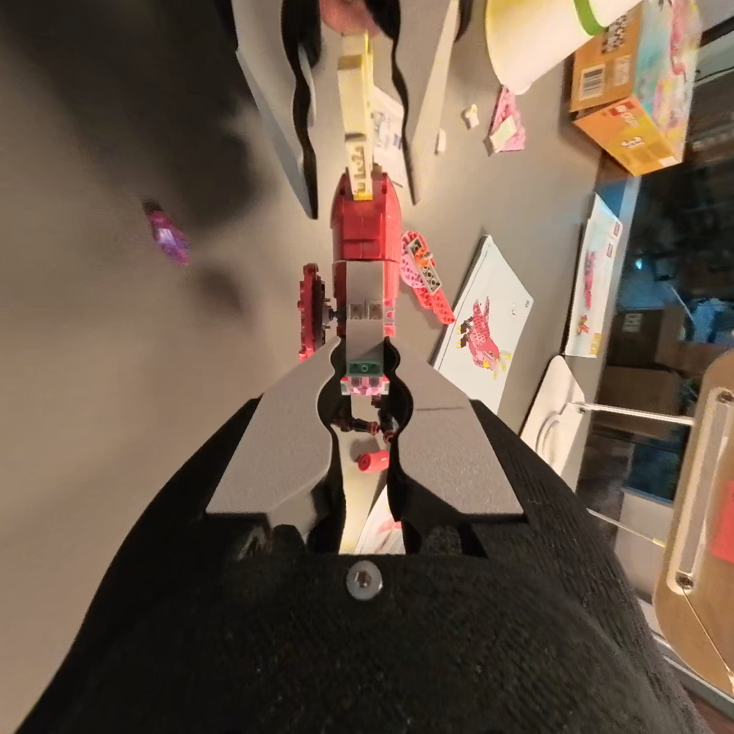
farther from lens, the spot at pixel (345, 525) or the red brick model at (365, 254) - The spot at pixel (345, 525)
the spot at pixel (224, 164) depth (from camera) - 18 cm
estimated 3D distance, the spot at pixel (224, 164) to the red brick model at (365, 254) - 12 cm
range to the spot at pixel (687, 473) - 33 cm
depth to the spot at pixel (14, 208) - 13 cm
distance camera to the spot at pixel (533, 420) - 42 cm
